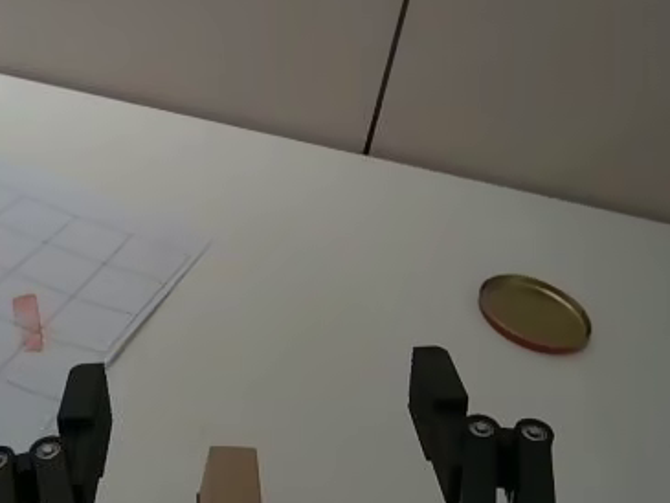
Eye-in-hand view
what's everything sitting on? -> A plain white tabletop
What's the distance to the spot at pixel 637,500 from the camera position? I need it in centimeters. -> 35 centimetres
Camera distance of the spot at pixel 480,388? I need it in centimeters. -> 38 centimetres
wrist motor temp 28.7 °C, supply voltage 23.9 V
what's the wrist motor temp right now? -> The wrist motor is at 28.7 °C.
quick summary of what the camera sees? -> A gripper's two black fingers over a white surface, with a brown block between them, a gold round lid on the right and gridded paper with a reddish strip on the left.
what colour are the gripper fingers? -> The gripper fingers are black.
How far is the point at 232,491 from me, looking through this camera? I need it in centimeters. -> 26 centimetres
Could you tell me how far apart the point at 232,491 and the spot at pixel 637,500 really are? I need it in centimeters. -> 19 centimetres
